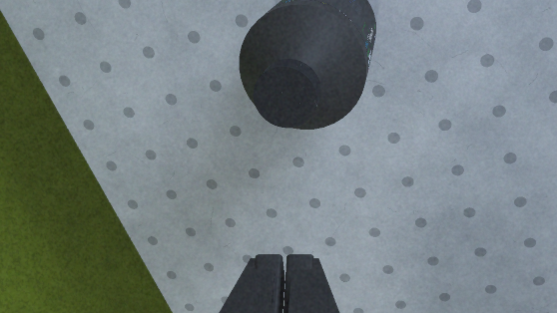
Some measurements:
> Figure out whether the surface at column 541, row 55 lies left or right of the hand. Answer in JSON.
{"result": "right"}
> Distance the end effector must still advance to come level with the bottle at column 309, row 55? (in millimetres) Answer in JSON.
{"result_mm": 140}
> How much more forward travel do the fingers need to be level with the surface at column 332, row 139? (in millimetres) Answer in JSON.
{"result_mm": 218}
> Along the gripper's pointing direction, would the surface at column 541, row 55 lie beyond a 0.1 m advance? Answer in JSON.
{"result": true}
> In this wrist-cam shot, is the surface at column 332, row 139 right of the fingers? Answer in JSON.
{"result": true}
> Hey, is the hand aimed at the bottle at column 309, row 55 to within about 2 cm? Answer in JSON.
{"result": false}
